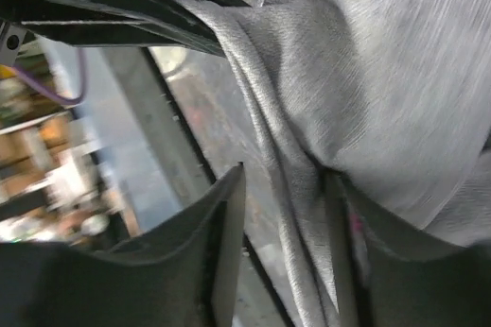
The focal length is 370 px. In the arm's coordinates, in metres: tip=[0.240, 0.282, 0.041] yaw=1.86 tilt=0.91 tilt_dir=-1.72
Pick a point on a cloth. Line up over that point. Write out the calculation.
Cloth: pixel (414, 58)
Where the gripper would land: (284, 176)
Error right in the picture ~ 0.040 m
Error up in the picture ~ 0.057 m
Picture right, in the arm's axes = (cos(yaw), sin(yaw)) = (cos(1.86), sin(1.86)) = (-0.285, 0.958)
Picture up, in the arm's axes = (-sin(yaw), cos(yaw)) = (-0.958, -0.285)
Move = error right * picture right + error up * picture up = 0.040 * (-0.285, 0.958) + 0.057 * (-0.958, -0.285) = (-0.066, 0.022) m
New position = tip + move = (0.240, 0.282) + (-0.066, 0.022) = (0.174, 0.304) m
Distance to move = sqrt((-0.066)**2 + 0.022**2) = 0.070 m
Lined up before moving (within 0.02 m)? 0.070 >= 0.02, so no
